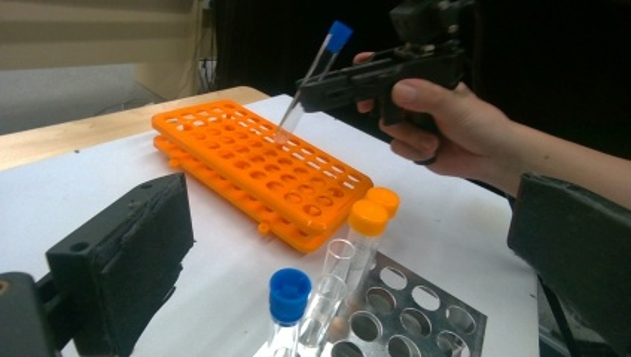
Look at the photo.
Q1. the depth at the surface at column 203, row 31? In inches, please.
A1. 65.9

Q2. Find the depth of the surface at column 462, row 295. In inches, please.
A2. 12.6

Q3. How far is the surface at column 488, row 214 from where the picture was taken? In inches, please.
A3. 18.0

